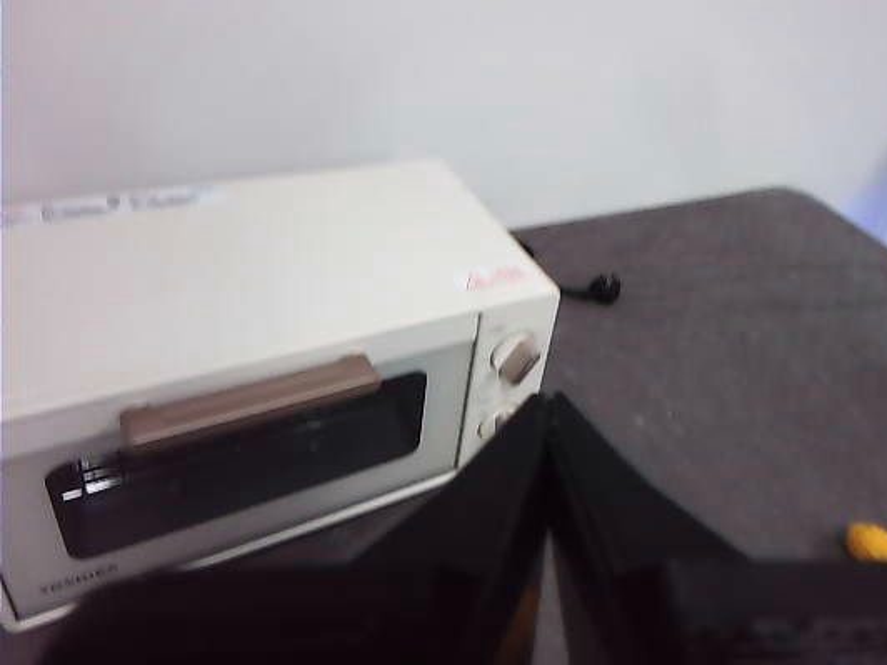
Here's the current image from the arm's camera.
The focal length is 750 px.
range to the cream-white toaster oven from gripper tips - 13.9 inches
